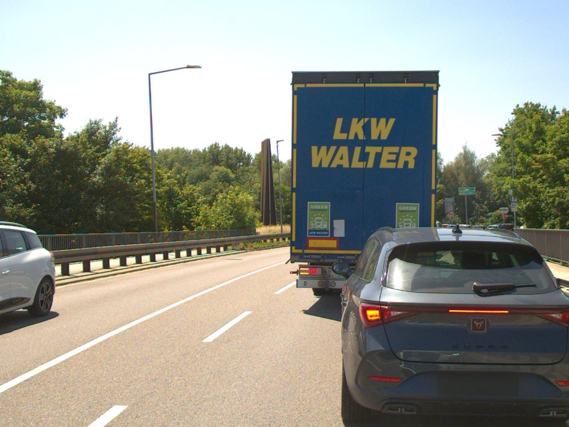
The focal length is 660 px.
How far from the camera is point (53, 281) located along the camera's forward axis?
1116 cm

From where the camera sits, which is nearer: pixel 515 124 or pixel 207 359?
pixel 207 359

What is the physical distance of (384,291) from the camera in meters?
4.36

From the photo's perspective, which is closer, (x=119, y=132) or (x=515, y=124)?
(x=119, y=132)

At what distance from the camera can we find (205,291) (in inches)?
582

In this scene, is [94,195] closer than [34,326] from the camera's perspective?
No

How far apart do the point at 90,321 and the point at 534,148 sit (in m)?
48.8

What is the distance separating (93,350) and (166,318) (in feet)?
9.01

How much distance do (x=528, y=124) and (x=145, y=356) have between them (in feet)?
204

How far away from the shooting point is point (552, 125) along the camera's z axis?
56304mm

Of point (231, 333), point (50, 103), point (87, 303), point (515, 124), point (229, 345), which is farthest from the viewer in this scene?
point (515, 124)

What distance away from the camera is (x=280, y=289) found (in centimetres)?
1519

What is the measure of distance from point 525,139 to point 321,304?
49.2m

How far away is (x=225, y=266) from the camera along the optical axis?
23.0 m

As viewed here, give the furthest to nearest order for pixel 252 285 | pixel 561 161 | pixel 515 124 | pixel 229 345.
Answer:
pixel 515 124 > pixel 561 161 > pixel 252 285 > pixel 229 345

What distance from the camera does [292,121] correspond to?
11.6m

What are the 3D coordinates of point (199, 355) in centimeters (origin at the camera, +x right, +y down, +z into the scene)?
(-98, 156, 771)

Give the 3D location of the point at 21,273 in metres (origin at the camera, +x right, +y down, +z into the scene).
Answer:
(-3.88, 0.85, 10.07)

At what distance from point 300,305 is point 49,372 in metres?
5.70

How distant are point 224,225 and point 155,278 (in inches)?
1011

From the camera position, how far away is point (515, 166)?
5619 centimetres

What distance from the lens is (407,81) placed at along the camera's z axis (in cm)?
1136

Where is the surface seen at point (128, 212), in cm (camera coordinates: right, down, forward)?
(-752, -5, 3256)
